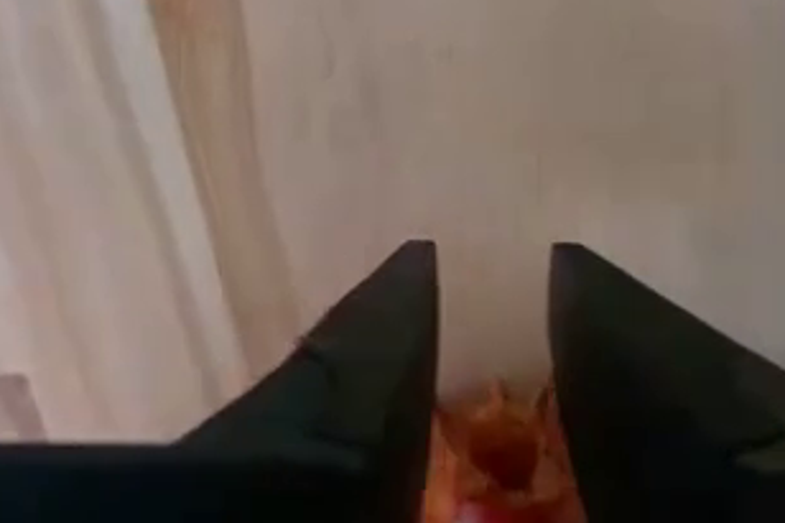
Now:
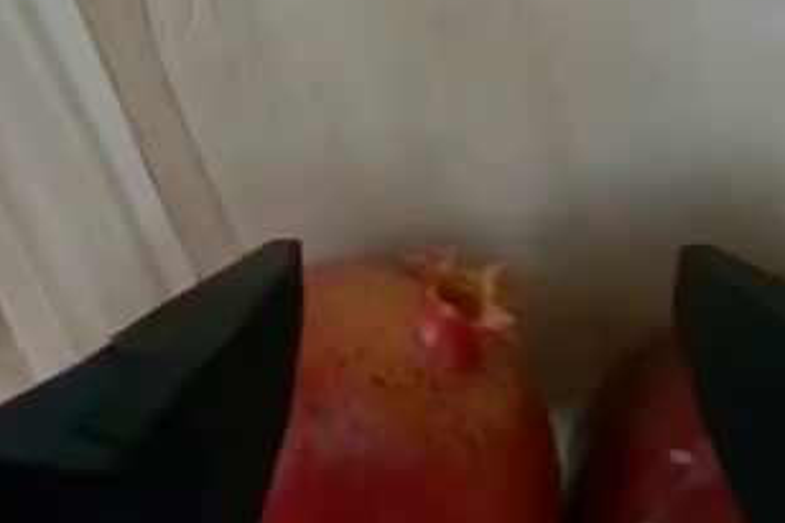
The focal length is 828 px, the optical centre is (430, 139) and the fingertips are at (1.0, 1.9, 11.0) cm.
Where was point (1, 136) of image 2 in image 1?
[66, 232]
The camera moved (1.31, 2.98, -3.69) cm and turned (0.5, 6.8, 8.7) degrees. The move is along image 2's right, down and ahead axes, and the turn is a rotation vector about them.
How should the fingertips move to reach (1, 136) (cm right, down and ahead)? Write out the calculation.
In image 1: (66, 232)
Lens distortion: small
Without the rotation = (66, 232) rotated by (-0.5, -6.8, -8.7) degrees = (-38, 310)
Shift in y = 310 - 136 = 174 px
Pixels from centre = 310 - 139 = 171 px
Depth = (focal length · move down - pixels from centre · move ahead) / shift = (828 · 2.98 - 171 · (-3.69)) / 174 = (2467.44 - (-630.99)) / 174 = 3098.43 / 174 = 17.8 cm
Right of the camera = (x - centre x) · depth / focal length = (1 - 430) · 17.8 / 828 = -9.2 cm
Down from the camera = (y - centre y) · depth / focal length = (136 - 139) · 17.8 / 828 = -0.1 cm
Offset = (right, down, depth) - fingertips = (-9.2, -0.1, 17.8) - (1.0, 1.9, 11.0) = (-10.2, -2.0, 6.8) cm
Between the fingers? no
